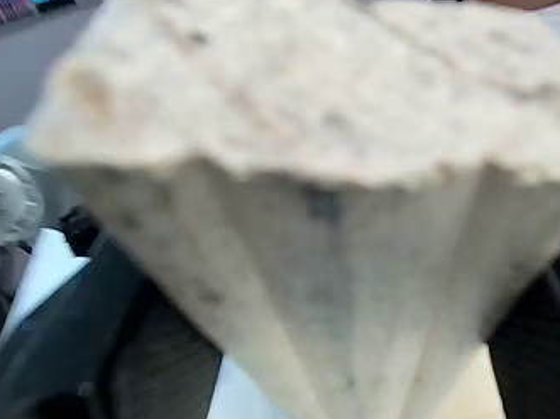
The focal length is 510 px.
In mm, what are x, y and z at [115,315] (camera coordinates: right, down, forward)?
(-18, 12, 62)

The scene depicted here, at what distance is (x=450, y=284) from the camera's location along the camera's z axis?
6.2 cm

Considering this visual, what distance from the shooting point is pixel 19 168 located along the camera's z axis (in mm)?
325

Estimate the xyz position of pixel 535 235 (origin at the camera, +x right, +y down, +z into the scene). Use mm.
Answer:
(29, 3, 56)

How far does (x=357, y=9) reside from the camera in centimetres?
5.9

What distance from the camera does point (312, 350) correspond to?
76mm

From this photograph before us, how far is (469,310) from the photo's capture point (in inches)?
2.67

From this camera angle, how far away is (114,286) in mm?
65

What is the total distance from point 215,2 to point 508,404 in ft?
0.22

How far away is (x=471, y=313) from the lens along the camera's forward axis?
6.8 centimetres

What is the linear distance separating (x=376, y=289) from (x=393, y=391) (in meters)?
0.04

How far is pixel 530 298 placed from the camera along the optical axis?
2.49 inches

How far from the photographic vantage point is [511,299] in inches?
2.60

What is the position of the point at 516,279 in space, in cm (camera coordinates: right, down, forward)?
(2.9, 0.9, 6.2)
